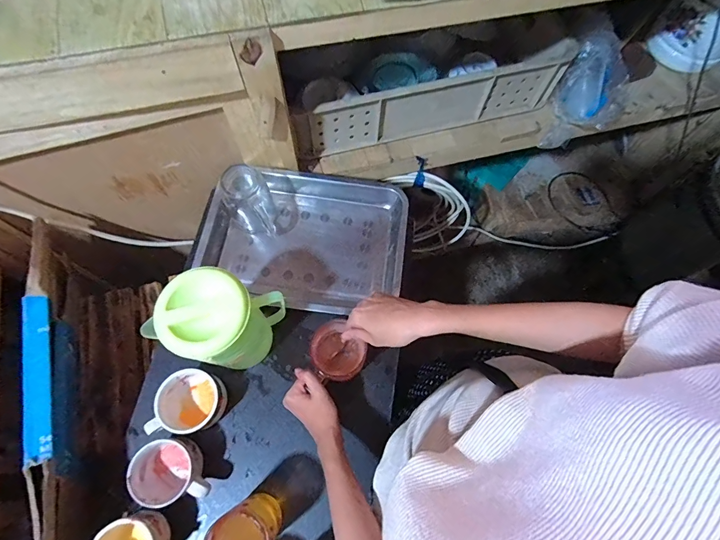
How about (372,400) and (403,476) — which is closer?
(403,476)

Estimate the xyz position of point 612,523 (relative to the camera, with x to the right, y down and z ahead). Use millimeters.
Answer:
(137, 138, 206)

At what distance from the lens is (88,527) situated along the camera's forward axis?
0.57m

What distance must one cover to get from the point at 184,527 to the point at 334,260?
0.46m

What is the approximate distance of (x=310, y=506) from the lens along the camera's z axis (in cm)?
57.1

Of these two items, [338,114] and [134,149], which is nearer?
[134,149]

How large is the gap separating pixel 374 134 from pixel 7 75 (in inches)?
22.57

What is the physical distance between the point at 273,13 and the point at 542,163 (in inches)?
46.55

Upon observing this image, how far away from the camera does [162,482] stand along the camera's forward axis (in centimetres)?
55.5

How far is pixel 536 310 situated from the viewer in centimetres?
41.4

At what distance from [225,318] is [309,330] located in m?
0.21

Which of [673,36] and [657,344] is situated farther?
[673,36]

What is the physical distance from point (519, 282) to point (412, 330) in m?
1.20

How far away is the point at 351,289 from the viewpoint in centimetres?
66.8

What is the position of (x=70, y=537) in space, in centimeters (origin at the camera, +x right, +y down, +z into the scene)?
(-40.8, 37.8, 53.7)

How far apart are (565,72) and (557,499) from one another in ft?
2.83

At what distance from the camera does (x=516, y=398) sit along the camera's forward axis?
358 millimetres

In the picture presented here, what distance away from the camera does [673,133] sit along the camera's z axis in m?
1.20

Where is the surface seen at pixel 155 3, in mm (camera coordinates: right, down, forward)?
(-267, -349, 498)

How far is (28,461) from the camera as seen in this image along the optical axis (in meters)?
0.49

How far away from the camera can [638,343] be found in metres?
0.33

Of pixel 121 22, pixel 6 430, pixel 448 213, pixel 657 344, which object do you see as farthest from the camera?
pixel 448 213

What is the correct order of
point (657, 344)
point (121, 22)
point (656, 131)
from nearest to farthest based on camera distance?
point (657, 344), point (121, 22), point (656, 131)
